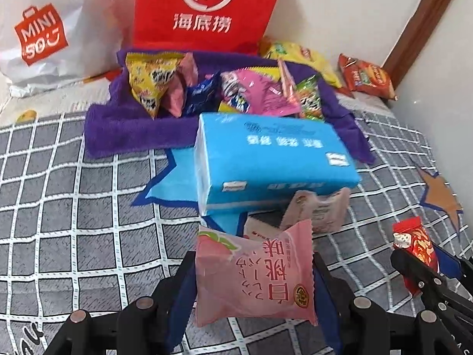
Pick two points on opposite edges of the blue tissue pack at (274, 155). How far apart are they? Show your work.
Real size ≈ 8.9 cm
Edge pixels: (271, 117), (280, 206)
Size in the image = √((280 − 271)² + (206 − 117)²) = 89 px
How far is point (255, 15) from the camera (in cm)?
31.1
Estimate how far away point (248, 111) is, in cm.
28.4
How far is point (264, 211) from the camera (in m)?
0.237
